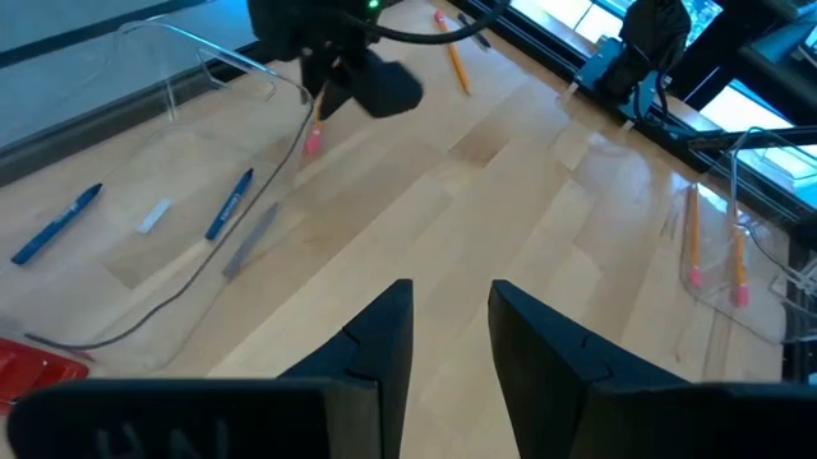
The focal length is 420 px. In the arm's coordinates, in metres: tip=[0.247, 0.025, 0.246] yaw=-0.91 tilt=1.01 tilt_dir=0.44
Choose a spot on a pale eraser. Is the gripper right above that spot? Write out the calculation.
Pale eraser: pixel (162, 205)
Spot straight below the gripper: (316, 448)
Gap right in the image ≈ -0.165 m
Gap up in the image ≈ 0.190 m
Image right, in the arm's axes = (cos(yaw), sin(yaw)) = (cos(-0.91), sin(-0.91)) = (0.614, -0.790)
Image up, in the arm's axes = (-sin(yaw), cos(yaw)) = (0.790, 0.614)
Move = gap right × image right + gap up × image up = -0.165 × (0.614, -0.790) + 0.190 × (0.790, 0.614) = (0.049, 0.247) m
Target = tip + move = (0.247, 0.025) + (0.049, 0.247) = (0.296, 0.272) m
Length of the move = √(0.049² + 0.247²) = 0.252 m
Lined up (within 0.02 m)? 0.252 ≥ 0.02, so no
